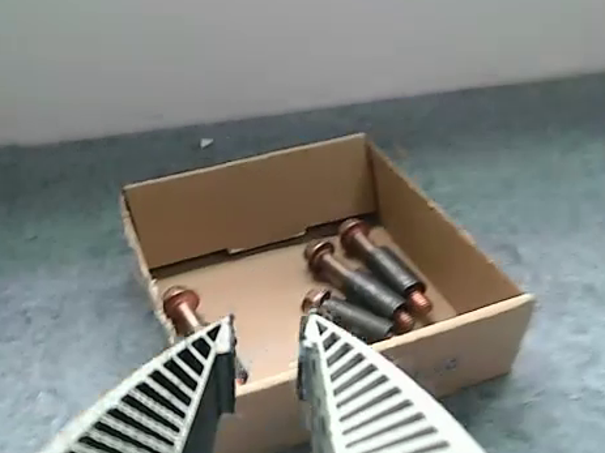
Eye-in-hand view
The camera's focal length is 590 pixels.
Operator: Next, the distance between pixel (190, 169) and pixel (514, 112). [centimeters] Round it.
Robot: About 27 centimeters apart.
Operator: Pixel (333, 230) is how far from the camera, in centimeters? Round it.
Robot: Around 37 centimeters.
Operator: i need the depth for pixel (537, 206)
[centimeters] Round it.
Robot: Approximately 40 centimeters.
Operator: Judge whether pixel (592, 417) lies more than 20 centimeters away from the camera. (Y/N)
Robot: Y
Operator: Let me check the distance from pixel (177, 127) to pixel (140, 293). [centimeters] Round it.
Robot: ~19 centimeters
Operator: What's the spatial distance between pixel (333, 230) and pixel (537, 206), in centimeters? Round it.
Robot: I get 14 centimeters.
